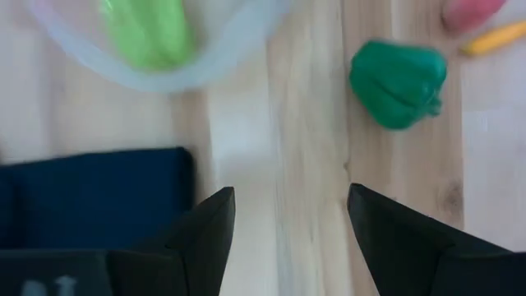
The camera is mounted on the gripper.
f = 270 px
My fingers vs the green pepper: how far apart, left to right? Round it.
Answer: right: 0.06 m
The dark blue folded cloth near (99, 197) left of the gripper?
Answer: yes
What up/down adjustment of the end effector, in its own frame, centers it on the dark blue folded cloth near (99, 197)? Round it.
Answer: down: 0.04 m
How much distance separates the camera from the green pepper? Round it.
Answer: 0.14 m
